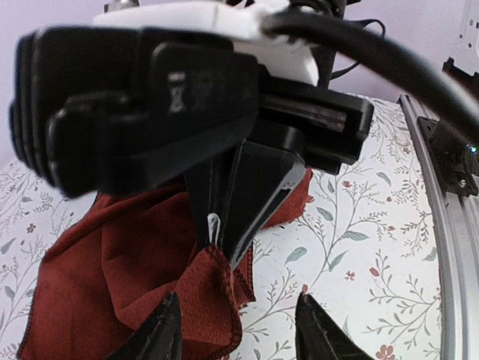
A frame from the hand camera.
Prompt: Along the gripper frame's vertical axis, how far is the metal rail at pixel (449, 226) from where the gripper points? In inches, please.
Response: Down by 2.5in.

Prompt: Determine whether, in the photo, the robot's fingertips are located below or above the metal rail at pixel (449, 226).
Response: Below.

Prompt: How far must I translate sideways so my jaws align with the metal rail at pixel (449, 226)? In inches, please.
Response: Right by 9.9in.

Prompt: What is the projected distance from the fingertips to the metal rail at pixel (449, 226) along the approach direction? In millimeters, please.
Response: 118mm.

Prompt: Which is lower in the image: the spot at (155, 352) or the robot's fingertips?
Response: The spot at (155, 352).

